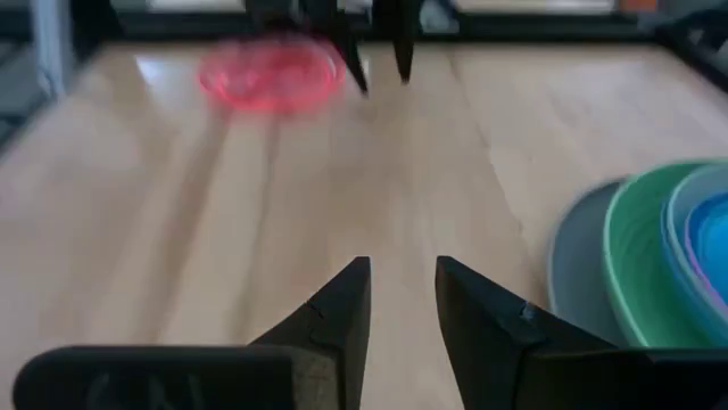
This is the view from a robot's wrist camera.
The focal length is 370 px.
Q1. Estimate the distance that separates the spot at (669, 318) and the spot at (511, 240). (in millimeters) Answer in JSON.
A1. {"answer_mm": 94}

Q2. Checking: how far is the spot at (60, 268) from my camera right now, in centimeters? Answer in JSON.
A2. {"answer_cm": 23.6}

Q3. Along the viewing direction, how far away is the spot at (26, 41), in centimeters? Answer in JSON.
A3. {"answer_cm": 44.5}

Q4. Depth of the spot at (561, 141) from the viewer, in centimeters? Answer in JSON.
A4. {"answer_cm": 33.5}

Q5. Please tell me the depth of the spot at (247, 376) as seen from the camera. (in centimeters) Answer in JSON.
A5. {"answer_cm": 3.5}

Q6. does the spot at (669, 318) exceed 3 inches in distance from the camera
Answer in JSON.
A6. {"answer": true}

